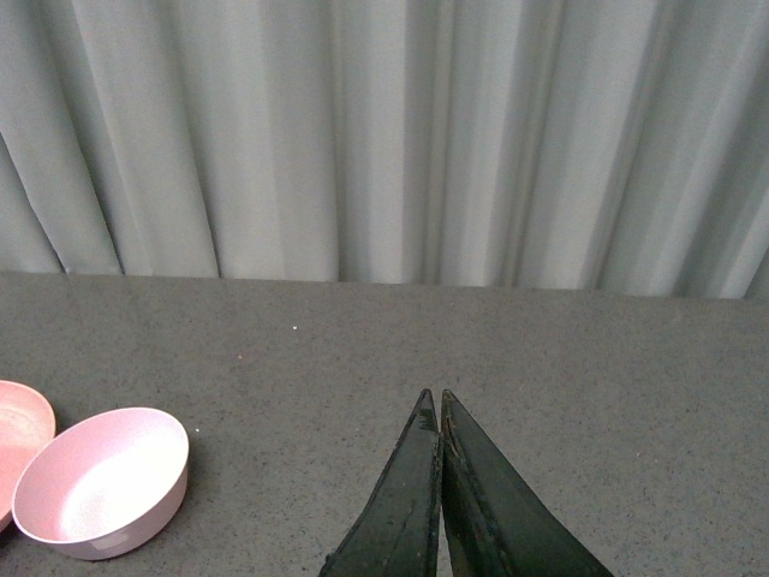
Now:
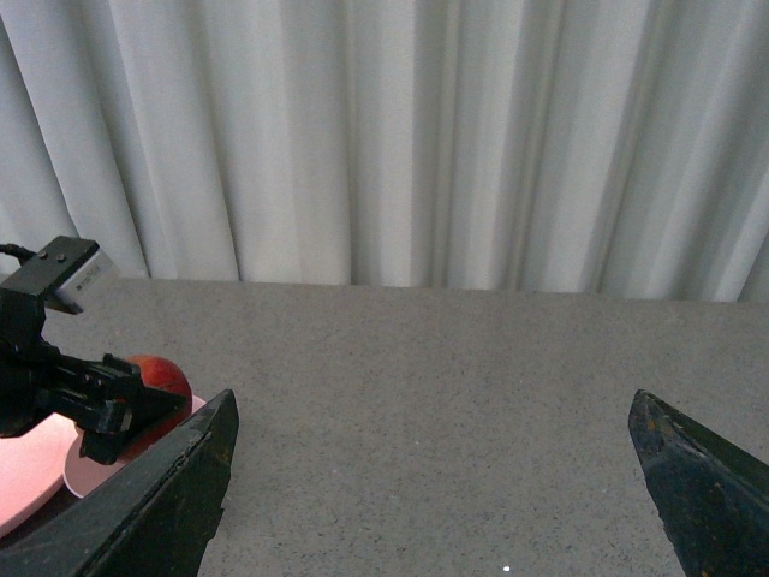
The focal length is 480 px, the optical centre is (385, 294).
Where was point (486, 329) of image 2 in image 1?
[482, 331]
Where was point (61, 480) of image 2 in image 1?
[10, 515]
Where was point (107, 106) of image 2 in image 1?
[69, 88]
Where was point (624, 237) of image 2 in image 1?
[626, 231]
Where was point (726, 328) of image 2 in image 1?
[733, 328]
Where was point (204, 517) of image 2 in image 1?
on the gripper
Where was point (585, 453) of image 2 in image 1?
[591, 470]
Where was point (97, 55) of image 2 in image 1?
[55, 31]
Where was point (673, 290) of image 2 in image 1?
[676, 286]
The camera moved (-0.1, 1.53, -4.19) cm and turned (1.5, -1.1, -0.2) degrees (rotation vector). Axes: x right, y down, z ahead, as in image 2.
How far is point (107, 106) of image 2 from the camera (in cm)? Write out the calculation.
Match in image 1: (69, 88)
Lens distortion: small
Without the rotation = (69, 88) rotated by (-1.5, 1.1, 0.2) degrees = (86, 104)
Disparity in x = 86 - 107 = -21 px
Pixels from centre = 86 - 385 = -299 px
Depth = (focal length · move right - pixels from centre · move ahead) / disparity = (480 · (-0.1) - (-299) · (-4.19)) / (-21) = (-48 - 1252.81) / (-21) = -1300.81 / (-21) = 61.9 cm
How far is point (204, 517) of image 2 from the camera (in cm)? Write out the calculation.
Match in image 1: it moves with the camera, so can't triangulate
Estimated depth ≈ 8.5 cm
